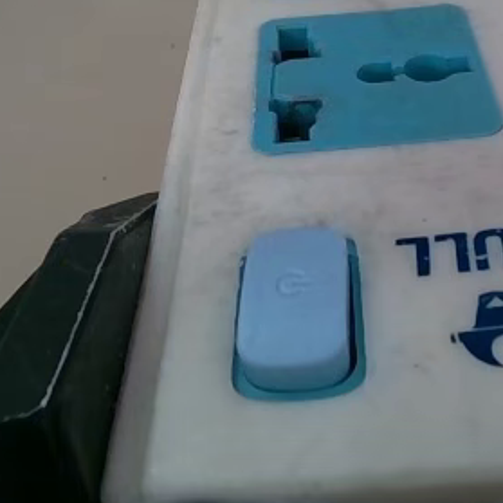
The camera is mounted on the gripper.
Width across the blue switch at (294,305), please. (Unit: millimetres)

The physical width of the blue switch at (294,305) comes out to 11 mm.

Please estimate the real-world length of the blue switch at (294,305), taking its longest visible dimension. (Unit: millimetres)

In real life, the blue switch at (294,305) is about 16 mm long.

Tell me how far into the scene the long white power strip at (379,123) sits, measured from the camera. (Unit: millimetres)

The long white power strip at (379,123) is at a depth of 91 mm.

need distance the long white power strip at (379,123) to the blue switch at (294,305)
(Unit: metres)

The straight-line distance between the long white power strip at (379,123) and the blue switch at (294,305) is 0.031 m.

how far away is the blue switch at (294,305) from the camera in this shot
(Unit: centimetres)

The blue switch at (294,305) is at a depth of 6.8 cm.

